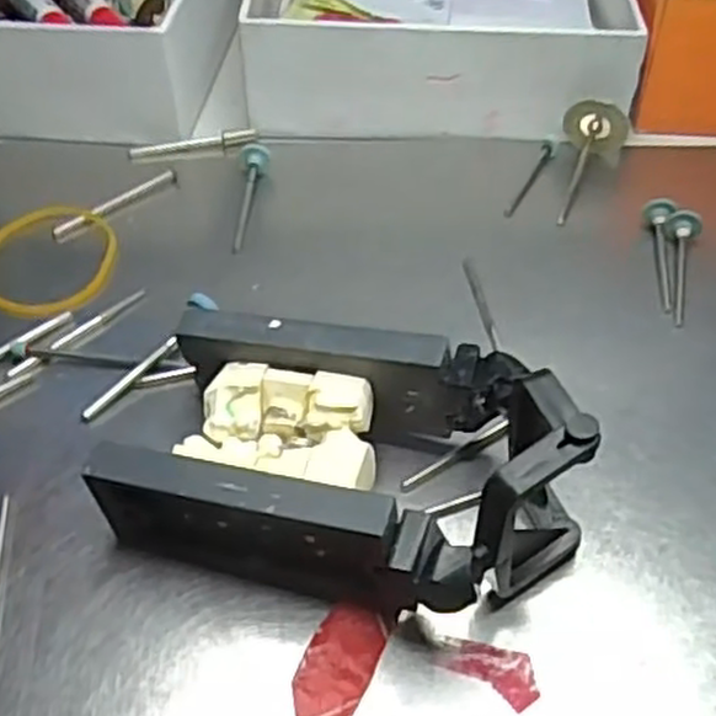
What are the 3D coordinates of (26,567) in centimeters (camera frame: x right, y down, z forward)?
(-7.1, 4.5, 19.3)

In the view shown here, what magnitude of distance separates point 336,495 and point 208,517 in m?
0.029

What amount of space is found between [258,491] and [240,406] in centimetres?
3.5

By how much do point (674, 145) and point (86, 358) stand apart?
0.712 ft

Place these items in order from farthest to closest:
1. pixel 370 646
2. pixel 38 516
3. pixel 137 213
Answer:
pixel 137 213 > pixel 38 516 > pixel 370 646

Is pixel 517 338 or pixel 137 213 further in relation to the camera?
pixel 137 213

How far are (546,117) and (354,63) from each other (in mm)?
67

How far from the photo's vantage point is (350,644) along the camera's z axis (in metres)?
0.178

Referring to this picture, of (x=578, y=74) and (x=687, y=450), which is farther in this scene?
(x=578, y=74)

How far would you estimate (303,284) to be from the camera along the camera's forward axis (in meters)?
0.258

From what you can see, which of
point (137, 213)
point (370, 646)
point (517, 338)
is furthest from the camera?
point (137, 213)

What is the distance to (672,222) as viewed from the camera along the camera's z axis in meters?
0.264

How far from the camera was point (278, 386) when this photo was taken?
0.201m

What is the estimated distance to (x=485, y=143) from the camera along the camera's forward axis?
0.318 m

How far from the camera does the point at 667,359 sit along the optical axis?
0.774 feet

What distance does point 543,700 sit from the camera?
6.71 inches

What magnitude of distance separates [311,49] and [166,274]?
3.64 inches

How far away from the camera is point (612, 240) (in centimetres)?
26.9

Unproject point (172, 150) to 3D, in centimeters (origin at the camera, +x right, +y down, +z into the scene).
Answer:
(-6.3, -7.0, 30.8)

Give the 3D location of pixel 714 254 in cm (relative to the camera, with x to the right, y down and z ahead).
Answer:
(10.8, -3.1, 26.6)

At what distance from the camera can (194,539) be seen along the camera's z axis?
0.185 m

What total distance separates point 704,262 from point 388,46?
121 millimetres

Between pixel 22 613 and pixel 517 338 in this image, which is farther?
pixel 517 338
